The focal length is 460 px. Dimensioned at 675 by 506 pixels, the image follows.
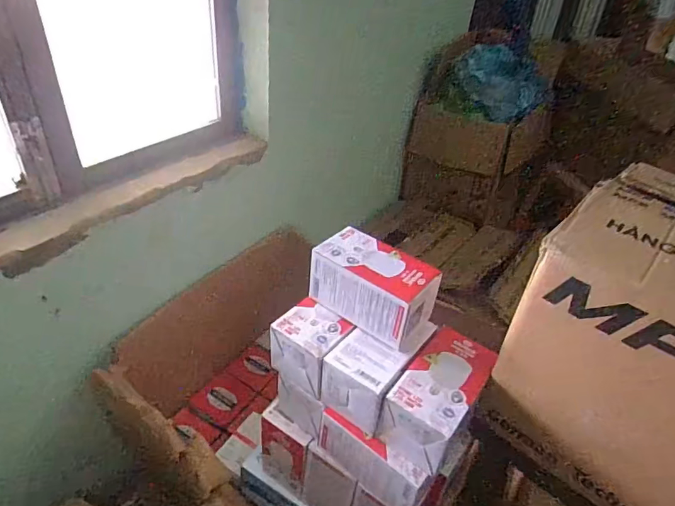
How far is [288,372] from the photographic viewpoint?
632mm

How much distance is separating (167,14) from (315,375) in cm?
73.3

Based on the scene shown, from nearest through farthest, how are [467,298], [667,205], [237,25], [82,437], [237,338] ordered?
[667,205] → [82,437] → [237,25] → [237,338] → [467,298]

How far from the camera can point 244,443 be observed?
89.7 cm

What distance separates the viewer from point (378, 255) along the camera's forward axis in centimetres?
60.5

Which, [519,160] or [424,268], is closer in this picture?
[424,268]

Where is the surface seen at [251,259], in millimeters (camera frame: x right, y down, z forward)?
(-223, 17, 1200)

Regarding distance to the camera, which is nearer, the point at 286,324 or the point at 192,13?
the point at 286,324

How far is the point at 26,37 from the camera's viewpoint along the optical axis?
25.85 inches

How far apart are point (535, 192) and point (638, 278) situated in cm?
115.7

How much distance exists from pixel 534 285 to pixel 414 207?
1333 millimetres

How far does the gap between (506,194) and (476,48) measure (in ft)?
1.78

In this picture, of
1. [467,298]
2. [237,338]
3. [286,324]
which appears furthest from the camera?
[467,298]

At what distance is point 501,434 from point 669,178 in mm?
398

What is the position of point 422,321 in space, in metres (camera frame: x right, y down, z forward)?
(0.112, 0.090, 0.611)

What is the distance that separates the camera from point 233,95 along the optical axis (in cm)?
102.7

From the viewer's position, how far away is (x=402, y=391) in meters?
0.54

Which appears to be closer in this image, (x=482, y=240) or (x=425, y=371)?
(x=425, y=371)

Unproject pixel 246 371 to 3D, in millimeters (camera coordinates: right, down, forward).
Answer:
(-235, 307, 1196)

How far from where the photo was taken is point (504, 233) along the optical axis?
1.53m

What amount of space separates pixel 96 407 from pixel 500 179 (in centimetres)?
134.7

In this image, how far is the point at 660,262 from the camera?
1.429 feet

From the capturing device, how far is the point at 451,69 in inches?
65.80
